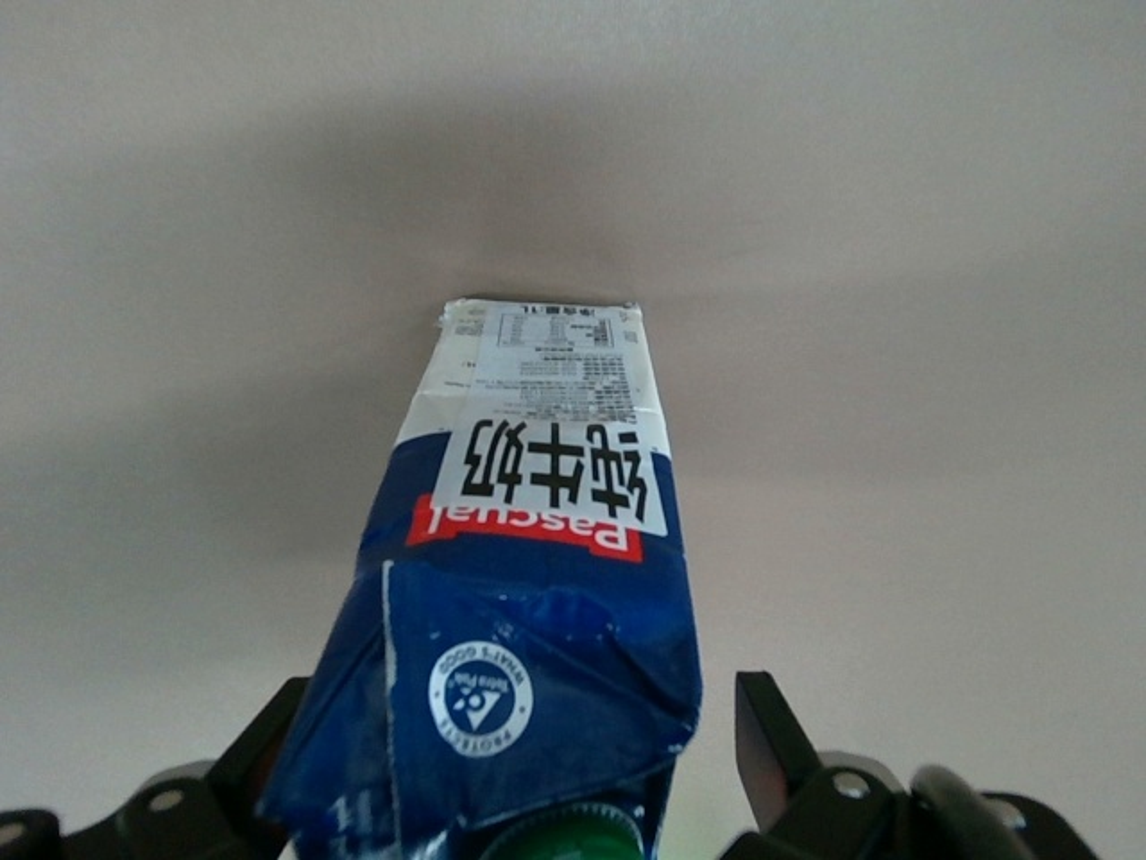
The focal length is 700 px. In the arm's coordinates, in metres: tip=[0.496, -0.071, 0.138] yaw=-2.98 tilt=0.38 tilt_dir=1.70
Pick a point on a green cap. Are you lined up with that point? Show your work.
Green cap: at (579, 832)
Spot straight below the gripper: (550, 411)
Gap right in the picture ~ 0.011 m
Gap up in the picture ~ 0.025 m (as if seen from straight overhead; perspective puts the point's pixel below the landing spot)
Picture right, in the arm's axes = (cos(yaw), sin(yaw)) = (cos(-2.98), sin(-2.98)) = (-0.987, -0.161)
Picture up, in the arm's axes = (-sin(yaw), cos(yaw)) = (0.161, -0.987)
Move = gap right * picture right + gap up * picture up = 0.011 * (-0.987, -0.161) + 0.025 * (0.161, -0.987) = (-0.007, -0.026) m
Target = tip + move = (0.496, -0.071) + (-0.007, -0.026) = (0.489, -0.097) m
Distance to move = sqrt((-0.007)**2 + (-0.026)**2) = 0.027 m
Lined up (within 0.02 m)? 0.027 >= 0.02, so no
